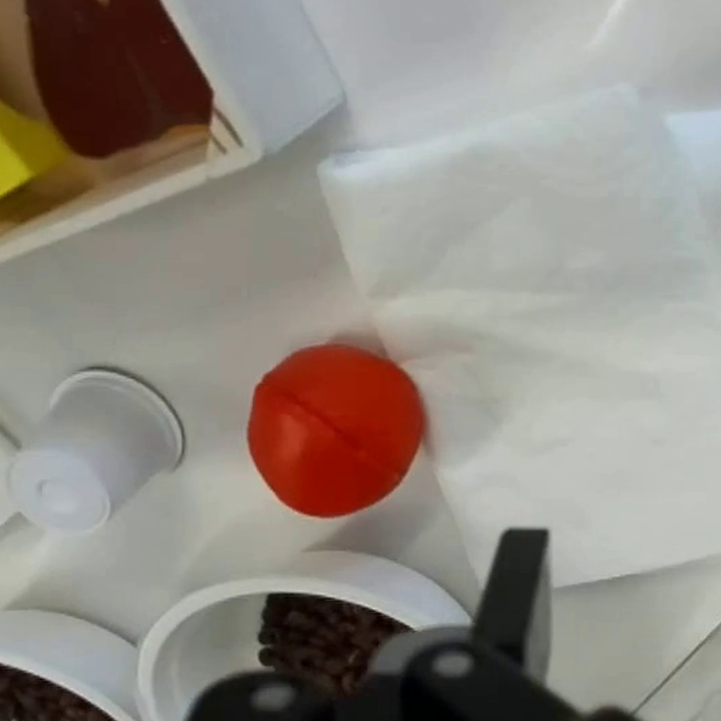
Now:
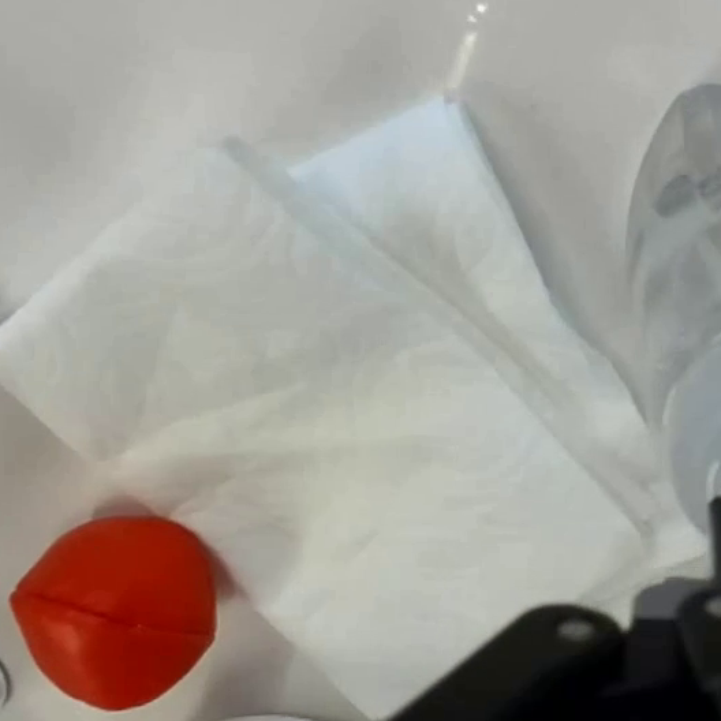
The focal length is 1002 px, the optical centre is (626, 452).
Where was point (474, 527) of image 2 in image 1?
[657, 465]
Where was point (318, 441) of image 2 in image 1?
[563, 348]
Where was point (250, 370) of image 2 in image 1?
[543, 271]
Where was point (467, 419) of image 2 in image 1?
[697, 375]
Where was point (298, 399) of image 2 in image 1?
[567, 308]
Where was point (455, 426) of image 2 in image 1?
[684, 377]
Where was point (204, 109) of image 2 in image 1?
[600, 43]
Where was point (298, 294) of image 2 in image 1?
[624, 225]
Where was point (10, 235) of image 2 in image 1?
[386, 85]
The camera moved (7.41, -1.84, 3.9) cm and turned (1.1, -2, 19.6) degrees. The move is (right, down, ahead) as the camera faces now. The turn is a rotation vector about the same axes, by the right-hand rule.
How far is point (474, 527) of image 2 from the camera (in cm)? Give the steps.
Match in image 1: (657, 465)
Lens distortion: small
With the camera's turn undone = (657, 465) rotated by (-1.1, 2, -19.6) degrees = (697, 467)
Disparity in x = 697 − 474 = 223 px
Pixels from centre = 697 − 626 = 71 px
Depth = (focal length × move right − pixels from centre × move ahead) ÷ disparity = (1002 × 7.41 − 71 × 3.9) ÷ 223 = (7424.82 − 276.9) ÷ 223 = 7147.92 ÷ 223 = 32.1 cm
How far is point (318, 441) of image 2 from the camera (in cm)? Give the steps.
Match in image 1: (563, 348)
Lens distortion: small
With the camera's turn undone = (563, 348) rotated by (-1.1, 2, -19.6) degrees = (570, 388)
Disparity in x = 570 − 318 = 252 px
Pixels from centre = 570 − 626 = -56 px
Depth = (focal length × move right − pixels from centre × move ahead) ÷ disparity = (1002 × 7.41 − (-56) × 3.9) ÷ 252 = (7424.82 − (-218.4)) ÷ 252 = 7643.22 ÷ 252 = 30.3 cm
